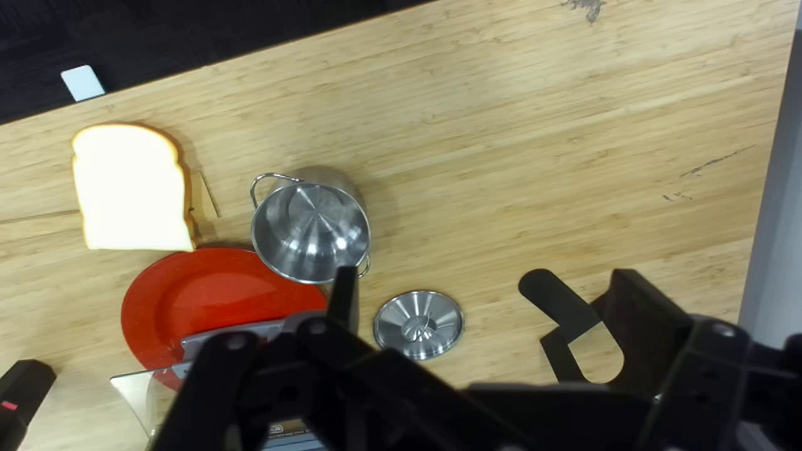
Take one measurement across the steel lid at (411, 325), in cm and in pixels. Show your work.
Real span: about 12.2 cm
Edge pixels: (373, 325), (463, 325)
Span in the image = 463 - 373 = 90 px
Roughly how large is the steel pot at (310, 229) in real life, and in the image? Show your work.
Real span: about 12.2 cm
Edge pixels: (251, 234), (367, 217)
Span in the image = sqrt((367 - 251)^2 + (234 - 217)^2) = 117 px
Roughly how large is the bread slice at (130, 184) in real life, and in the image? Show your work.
Real span: about 13.6 cm
Edge pixels: (124, 124), (138, 249)
Span in the image = sqrt((138 - 124)^2 + (249 - 124)^2) = 126 px
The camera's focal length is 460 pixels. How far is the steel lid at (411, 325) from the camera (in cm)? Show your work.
Depth = focal length * real span / span in the image = 460 * 12.2 / 90 = 62.4 cm
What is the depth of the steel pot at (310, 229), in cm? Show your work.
Depth = focal length * real span / span in the image = 460 * 12.2 / 117 = 48.0 cm
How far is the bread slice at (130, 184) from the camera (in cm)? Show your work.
Depth = focal length * real span / span in the image = 460 * 13.6 / 126 = 49.7 cm
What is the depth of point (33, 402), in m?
0.569
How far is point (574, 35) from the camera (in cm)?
44.5
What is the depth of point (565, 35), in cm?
44.5
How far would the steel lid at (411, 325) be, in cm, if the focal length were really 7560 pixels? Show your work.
Depth = focal length * real span / span in the image = 7560 * 12.2 / 90 = 1024.8 cm
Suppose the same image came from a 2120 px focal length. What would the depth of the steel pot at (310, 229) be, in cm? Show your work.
Depth = focal length * real span / span in the image = 2120 * 12.2 / 117 = 221.1 cm
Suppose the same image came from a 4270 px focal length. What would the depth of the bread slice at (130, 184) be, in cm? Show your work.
Depth = focal length * real span / span in the image = 4270 * 13.6 / 126 = 460.9 cm
